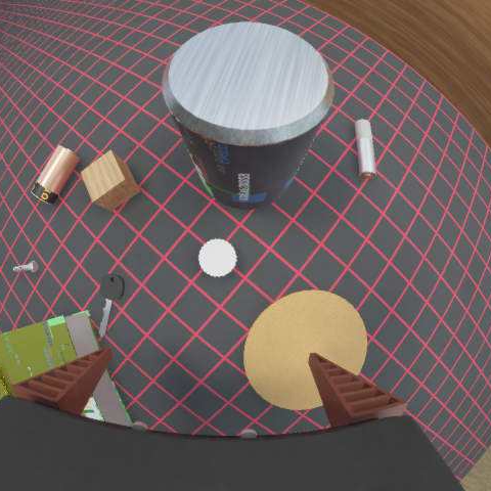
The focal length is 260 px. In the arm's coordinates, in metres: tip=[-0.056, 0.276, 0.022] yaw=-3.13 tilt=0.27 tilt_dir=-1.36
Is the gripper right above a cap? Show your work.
Cap: at (217, 258)
Going straight down, the gripper lands at: (218, 333)
Gap right in the image: about 0.001 m
Gap up in the image: about 0.056 m
Image right, in the arm's axes = (cos(yaw), sin(yaw)) = (cos(-3.13), sin(-3.13)) = (-1.000, -0.012)
Image up, in the arm's axes = (-sin(yaw), cos(yaw)) = (0.012, -1.000)
Move = gap right * image right + gap up * image up = 0.001 * (-1.000, -0.012) + 0.056 * (0.012, -1.000) = (0.000, -0.056) m
Target = tip + move = (-0.056, 0.276) + (0.000, -0.056) = (-0.056, 0.220) m
Distance to move = sqrt(0.000^2 + (-0.056)^2) = 0.056 m
Lined up (within 0.02 m)? 0.056 >= 0.02, so no
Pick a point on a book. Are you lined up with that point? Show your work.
Book: at (41, 356)
Going straight down, the gripper lands at: (218, 333)
Gap right in the image: about -0.140 m
Gap up in the image: about -0.026 m
Image right, in the arm's axes = (cos(yaw), sin(yaw)) = (cos(-3.13), sin(-3.13)) = (-1.000, -0.012)
Image up, in the arm's axes = (-sin(yaw), cos(yaw)) = (0.012, -1.000)
Move = gap right * image right + gap up * image up = -0.140 * (-1.000, -0.012) + (-0.026) * (0.012, -1.000) = (0.140, 0.028) m
Target = tip + move = (-0.056, 0.276) + (0.140, 0.028) = (0.084, 0.304) m
Distance to move = sqrt(0.140^2 + 0.028^2) = 0.143 m
Lined up (within 0.02 m)? 0.143 >= 0.02, so no
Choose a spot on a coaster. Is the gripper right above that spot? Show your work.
Coaster: at (293, 342)
Going straight down, the gripper lands at: (218, 333)
Gap right in the image: about 0.056 m
Gap up in the image: about -0.006 m
Image right, in the arm's axes = (cos(yaw), sin(yaw)) = (cos(-3.13), sin(-3.13)) = (-1.000, -0.012)
Image up, in the arm's axes = (-sin(yaw), cos(yaw)) = (0.012, -1.000)
Move = gap right * image right + gap up * image up = 0.056 * (-1.000, -0.012) + (-0.006) * (0.012, -1.000) = (-0.056, 0.005) m
Target = tip + move = (-0.056, 0.276) + (-0.056, 0.005) = (-0.112, 0.281) m
Distance to move = sqrt((-0.056)^2 + 0.005^2) = 0.056 m
Lined up (within 0.02 m)? 0.056 >= 0.02, so no
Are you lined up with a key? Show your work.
Key: at (110, 296)
Going straight down, the gripper lands at: (218, 333)
Gap right in the image: about -0.086 m
Gap up in the image: about 0.025 m
Image right, in the arm's axes = (cos(yaw), sin(yaw)) = (cos(-3.13), sin(-3.13)) = (-1.000, -0.012)
Image up, in the arm's axes = (-sin(yaw), cos(yaw)) = (0.012, -1.000)
Move = gap right * image right + gap up * image up = -0.086 * (-1.000, -0.012) + 0.025 * (0.012, -1.000) = (0.086, -0.024) m
Target = tip + move = (-0.056, 0.276) + (0.086, -0.024) = (0.030, 0.252) m
Distance to move = sqrt(0.086^2 + (-0.024)^2) = 0.089 m
Lined up (within 0.02 m)? 0.089 >= 0.02, so no
